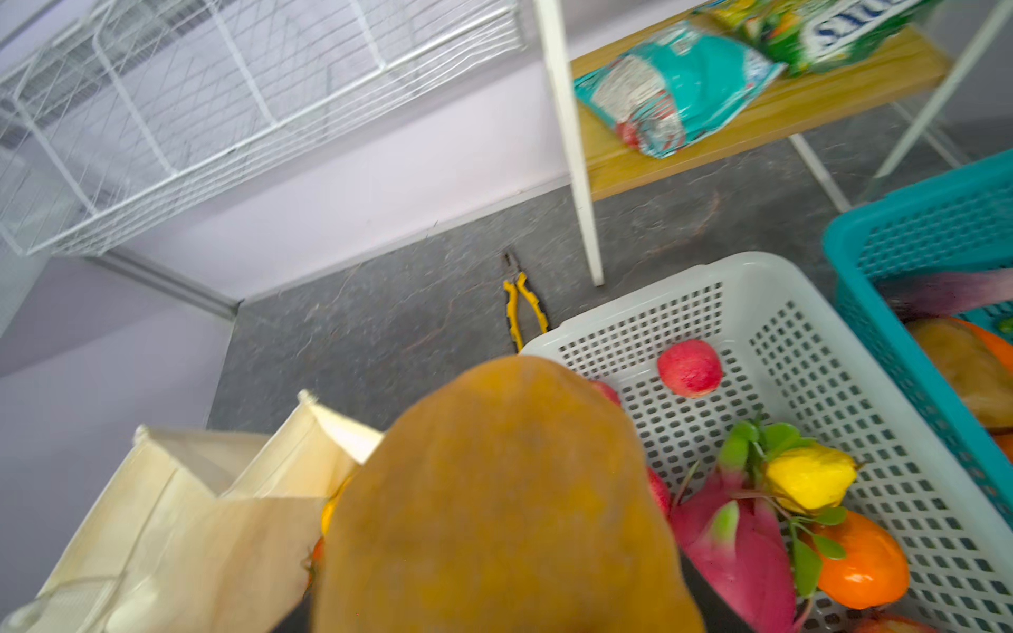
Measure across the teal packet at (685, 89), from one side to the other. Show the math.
Actual size: about 10.3 cm
Opposite edges: (654, 35), (711, 134)
Apparent size = sqrt((711 - 654)^2 + (134 - 35)^2) = 114 px
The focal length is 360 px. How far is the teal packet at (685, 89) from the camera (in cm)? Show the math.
Distance from the camera = focal length * actual size / apparent size = 360 * 10.3 / 114 = 32.5 cm
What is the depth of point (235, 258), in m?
0.66
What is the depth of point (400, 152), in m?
0.53
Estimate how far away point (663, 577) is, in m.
0.06
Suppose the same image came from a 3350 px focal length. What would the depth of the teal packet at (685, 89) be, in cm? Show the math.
Distance from the camera = focal length * actual size / apparent size = 3350 * 10.3 / 114 = 302.7 cm
